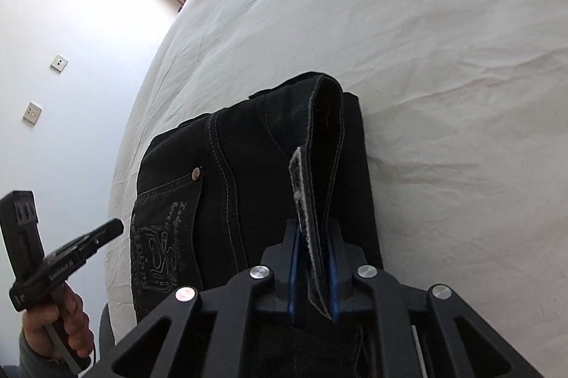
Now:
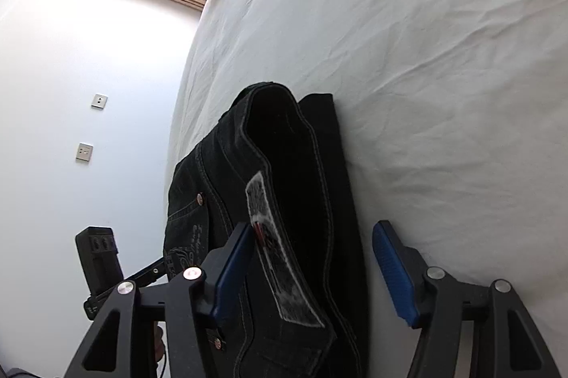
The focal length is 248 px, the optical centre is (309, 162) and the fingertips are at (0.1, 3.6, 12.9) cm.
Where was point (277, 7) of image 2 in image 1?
[292, 14]
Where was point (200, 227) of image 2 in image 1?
[184, 204]
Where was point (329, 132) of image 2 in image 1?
[359, 126]
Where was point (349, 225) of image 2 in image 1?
[369, 206]
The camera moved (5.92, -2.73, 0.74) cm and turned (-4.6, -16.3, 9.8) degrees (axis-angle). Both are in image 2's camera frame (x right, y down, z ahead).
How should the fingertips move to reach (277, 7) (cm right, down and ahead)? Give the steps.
In image 1: (292, 14)
Lens distortion: noticeable, but triangulation still works here
With the camera's turn undone = (292, 14) rotated by (4.6, 16.3, -9.8) degrees = (335, -16)
Parallax in x = 335 - 277 = 58 px
Pixels from centre = 335 - 309 = 26 px
Depth = (focal length * move right - pixels from centre * move ahead) / parallax = (248 * 5.92 - 26 * 0.74) / 58 = (1468.16 - 19.24) / 58 = 1448.92 / 58 = 25.0 cm
Right of the camera ≈ -3.7 cm
Down from the camera ≈ -18.3 cm
Offset = (right, down, depth) - fingertips = (-3.7, -18.3, 25.0) - (0.1, 3.6, 12.9) = (-3.8, -21.9, 12.1) cm
Between the fingers? no
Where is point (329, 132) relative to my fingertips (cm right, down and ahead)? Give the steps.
In image 1: (359, 126)
Lens distortion: small
With the camera's turn undone = (359, 126) rotated by (4.6, 16.3, -9.8) degrees = (431, 85)
Parallax in x = 431 - 329 = 102 px
Pixels from centre = 431 - 309 = 122 px
Depth = (focal length * move right - pixels from centre * move ahead) / parallax = (248 * 5.92 - 122 * 0.74) / 102 = (1468.16 - 90.28) / 102 = 1377.88 / 102 = 13.5 cm
Right of the camera = (x - centre x) * depth / focal length = (329 - 309) * 13.5 / 248 = 1.1 cm
Down from the camera = (y - centre y) * depth / focal length = (132 - 162) * 13.5 / 248 = -1.6 cm
Offset = (right, down, depth) - fingertips = (1.1, -1.6, 13.5) - (0.1, 3.6, 12.9) = (1.0, -5.2, 0.6) cm
Between the fingers? no
